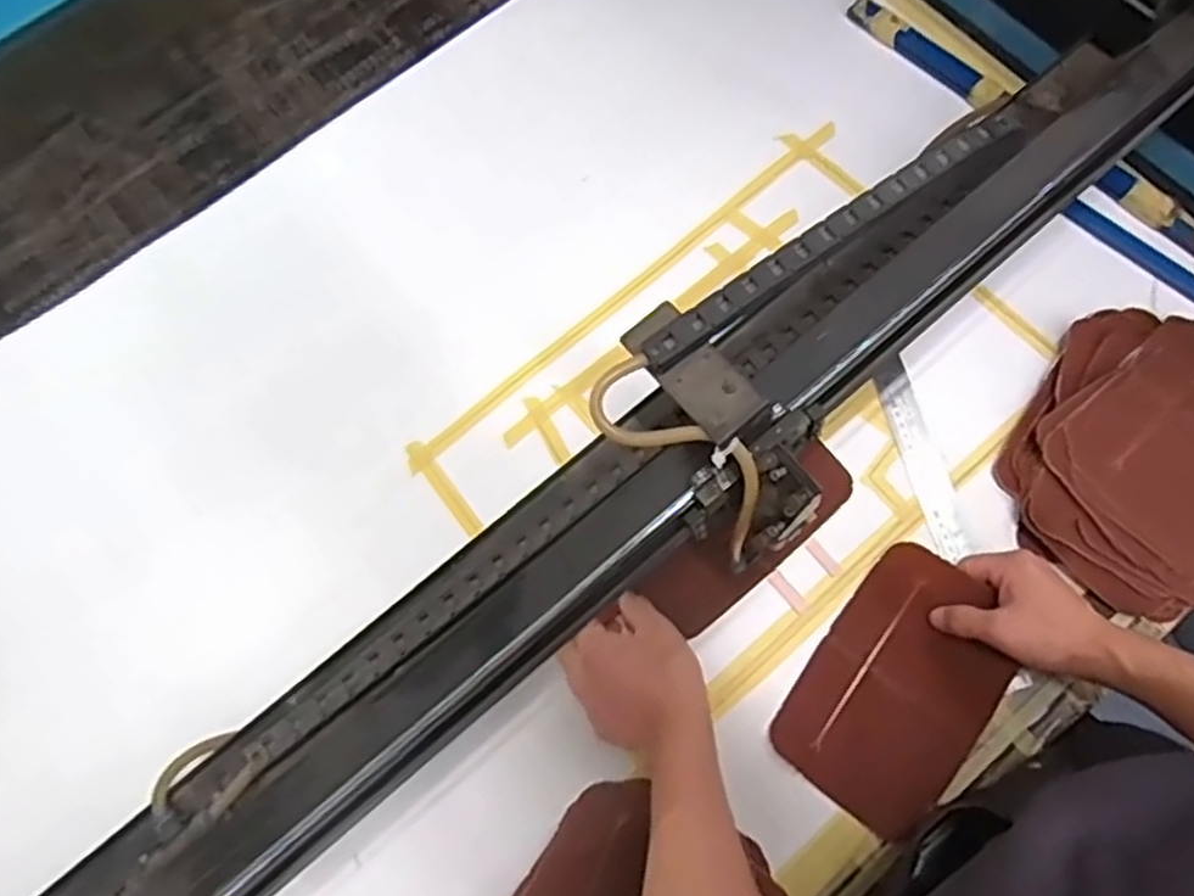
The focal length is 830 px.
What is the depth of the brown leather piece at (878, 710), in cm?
62.0
